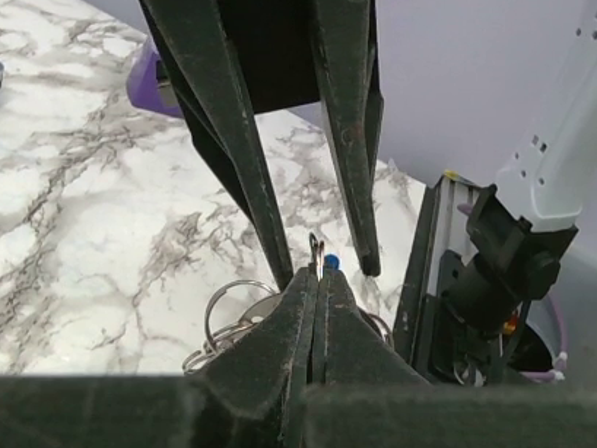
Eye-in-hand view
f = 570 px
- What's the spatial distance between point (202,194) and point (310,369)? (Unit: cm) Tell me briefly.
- Roughly 48.8 centimetres.
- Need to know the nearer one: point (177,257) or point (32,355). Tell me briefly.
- The closer one is point (32,355).
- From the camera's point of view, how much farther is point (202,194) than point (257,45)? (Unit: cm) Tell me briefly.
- by 39.7 centimetres
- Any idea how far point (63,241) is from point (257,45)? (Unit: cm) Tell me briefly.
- About 33.4 centimetres, straight-line.
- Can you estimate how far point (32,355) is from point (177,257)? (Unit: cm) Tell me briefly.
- It's about 14.3 centimetres.
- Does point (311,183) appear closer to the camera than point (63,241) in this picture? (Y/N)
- N
